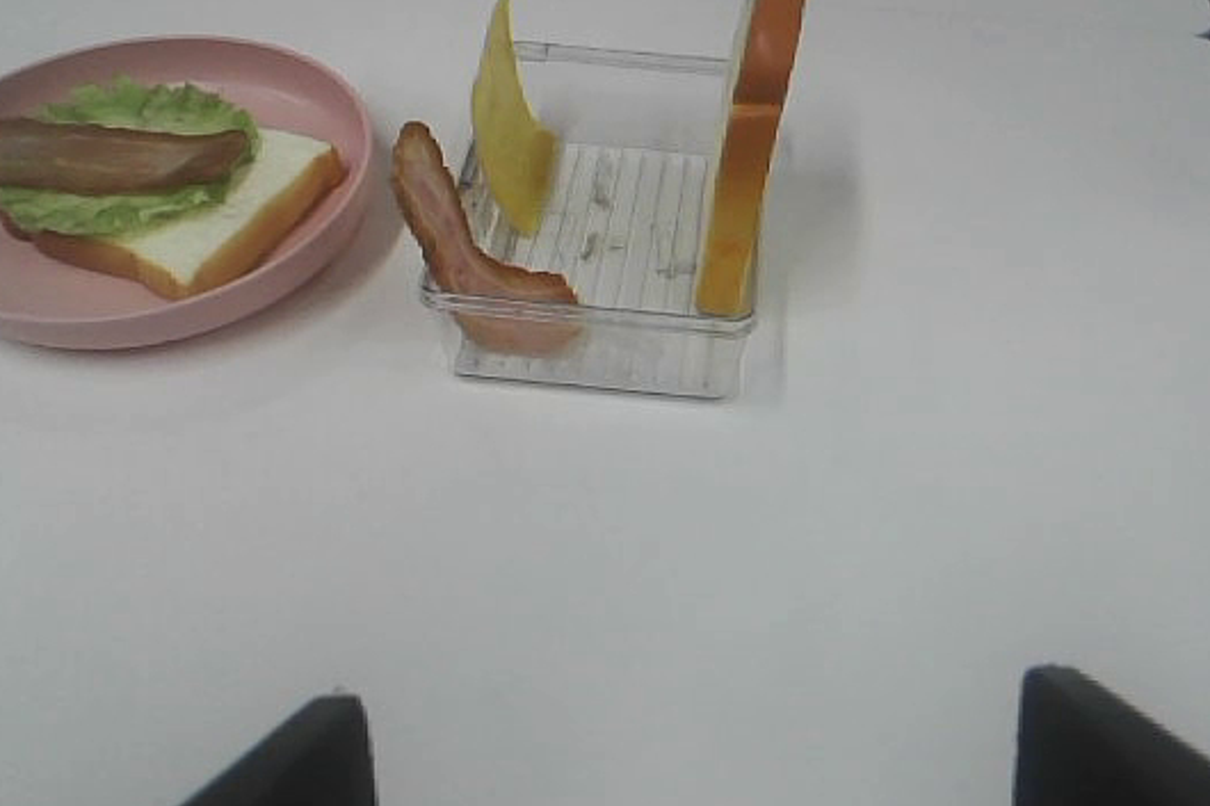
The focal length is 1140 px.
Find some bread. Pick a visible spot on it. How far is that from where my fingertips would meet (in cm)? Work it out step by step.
Where the fingertips would meet: pixel (681, 760), depth ≈ 12.0 cm
Bread: pixel (199, 252), depth ≈ 48.0 cm
Ahead = object depth - fingertip depth = 48.0 - 12.0 = 36.0 cm
Right of the fingertips ≈ -20.1 cm
Down from the fingertips ≈ -11.9 cm
Distance = √(ahead² + right² + down²) = √(36.0² + (-20.1)² + (-11.9)²) = 42.9 cm
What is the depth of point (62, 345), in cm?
45.3
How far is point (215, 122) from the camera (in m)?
0.53
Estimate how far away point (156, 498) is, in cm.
42.5
